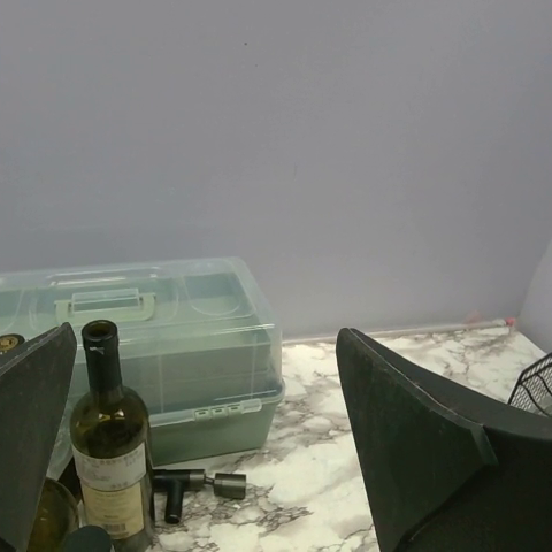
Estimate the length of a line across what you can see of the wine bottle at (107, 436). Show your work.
Real span ≈ 6.9 cm
Endpoints: (72, 438), (149, 434)
Span in the image = √((149 - 72)² + (438 - 434)²) = 77 px
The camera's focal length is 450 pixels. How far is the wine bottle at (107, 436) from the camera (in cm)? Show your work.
Depth = focal length · real span / span in the image = 450 · 6.9 / 77 = 40.3 cm
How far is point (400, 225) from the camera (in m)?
0.780
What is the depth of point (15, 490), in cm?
10.6
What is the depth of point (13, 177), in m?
0.617
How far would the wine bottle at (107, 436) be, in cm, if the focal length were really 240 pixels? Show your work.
Depth = focal length · real span / span in the image = 240 · 6.9 / 77 = 21.5 cm
